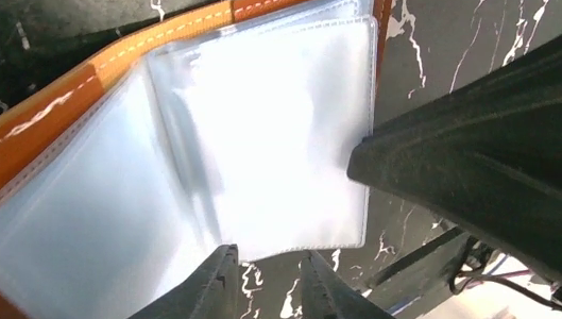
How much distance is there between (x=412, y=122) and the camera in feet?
0.455

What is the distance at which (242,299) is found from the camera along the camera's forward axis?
0.767 feet

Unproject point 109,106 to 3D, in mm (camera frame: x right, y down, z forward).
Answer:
(-43, -13, 117)

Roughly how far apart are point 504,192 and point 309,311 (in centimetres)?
7.1

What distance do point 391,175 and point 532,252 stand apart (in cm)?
4.6

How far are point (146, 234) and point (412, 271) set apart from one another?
29.1 cm

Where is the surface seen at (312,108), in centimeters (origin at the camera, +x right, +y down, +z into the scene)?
(1.0, -1.6, 15.1)

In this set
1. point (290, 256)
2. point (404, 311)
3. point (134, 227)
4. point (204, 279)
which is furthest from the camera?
point (404, 311)

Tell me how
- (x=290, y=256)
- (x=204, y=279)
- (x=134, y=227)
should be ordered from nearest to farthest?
(x=204, y=279) < (x=134, y=227) < (x=290, y=256)

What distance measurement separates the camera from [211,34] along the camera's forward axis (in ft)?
0.419

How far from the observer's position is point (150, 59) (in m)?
0.123

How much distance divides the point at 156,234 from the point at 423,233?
0.239 m

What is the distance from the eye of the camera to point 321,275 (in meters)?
0.112

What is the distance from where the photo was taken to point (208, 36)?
12.7 cm

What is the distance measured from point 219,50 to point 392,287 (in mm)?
299

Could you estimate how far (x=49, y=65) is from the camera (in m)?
0.111

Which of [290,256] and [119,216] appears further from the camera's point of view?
[290,256]

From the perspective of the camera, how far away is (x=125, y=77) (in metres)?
0.120

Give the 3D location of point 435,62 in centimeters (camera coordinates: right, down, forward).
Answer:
(6.8, -4.3, 20.9)

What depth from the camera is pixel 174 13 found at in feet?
0.404

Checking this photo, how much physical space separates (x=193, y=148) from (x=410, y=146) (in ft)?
0.214

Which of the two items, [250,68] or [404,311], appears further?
[404,311]

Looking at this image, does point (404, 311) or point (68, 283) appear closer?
point (68, 283)
